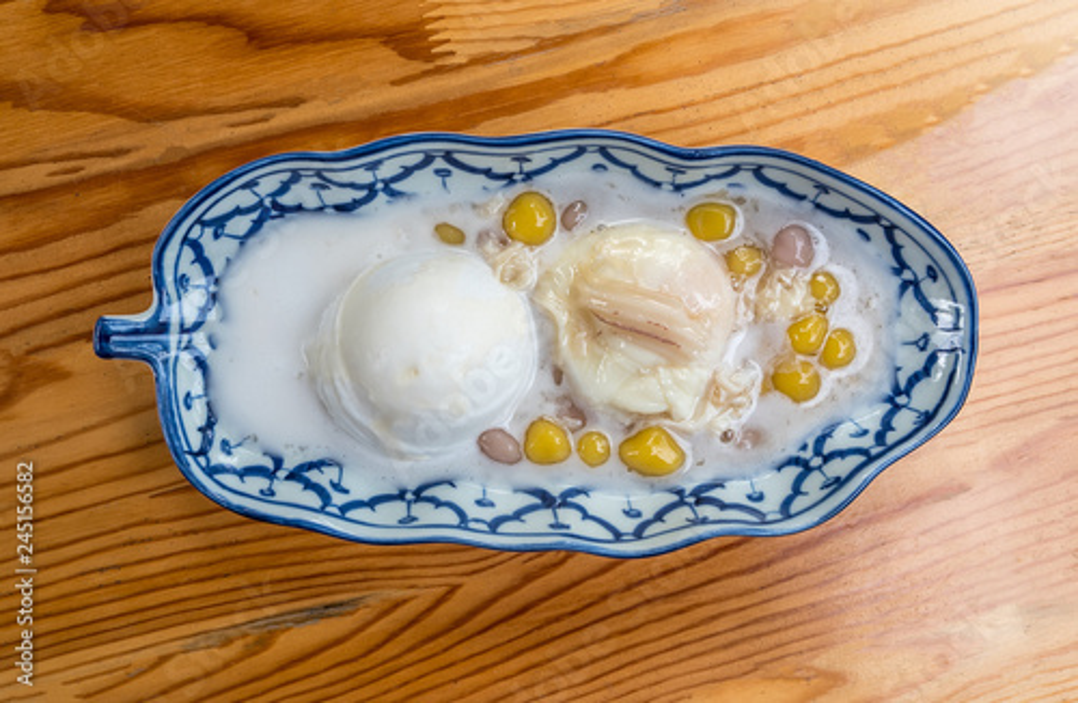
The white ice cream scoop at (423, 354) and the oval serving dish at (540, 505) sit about 57mm from each other.
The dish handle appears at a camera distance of 284mm.
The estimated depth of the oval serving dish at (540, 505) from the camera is 307mm.
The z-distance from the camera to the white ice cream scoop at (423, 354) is 288mm.
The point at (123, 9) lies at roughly 321mm from the camera.
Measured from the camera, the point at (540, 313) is 310mm away.
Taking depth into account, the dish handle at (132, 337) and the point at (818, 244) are 191mm apart.
